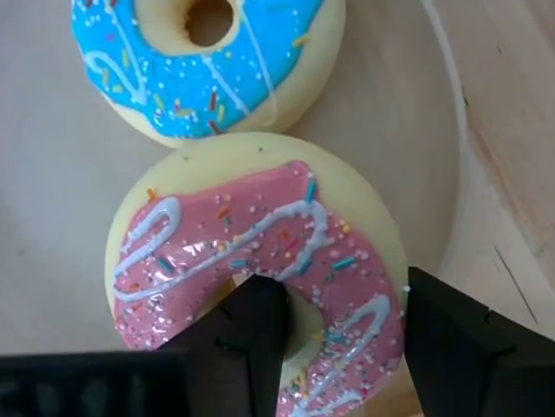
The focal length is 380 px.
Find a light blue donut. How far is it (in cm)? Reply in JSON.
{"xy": [209, 58], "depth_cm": 10.6}
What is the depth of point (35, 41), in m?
0.134
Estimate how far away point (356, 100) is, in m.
0.136
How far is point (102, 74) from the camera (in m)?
0.109
